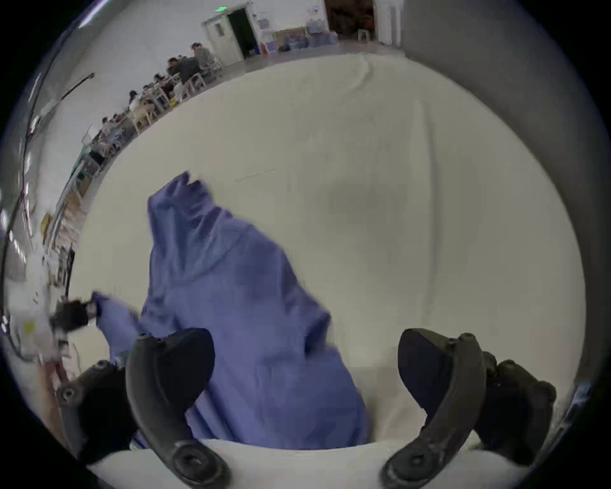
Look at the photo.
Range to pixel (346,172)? 20.8 cm
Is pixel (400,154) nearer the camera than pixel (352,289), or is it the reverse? pixel (352,289)
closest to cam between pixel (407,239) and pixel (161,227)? pixel (407,239)
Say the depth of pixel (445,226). 15.7 cm
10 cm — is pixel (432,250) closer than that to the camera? no
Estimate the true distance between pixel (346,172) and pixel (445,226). 13.2 cm
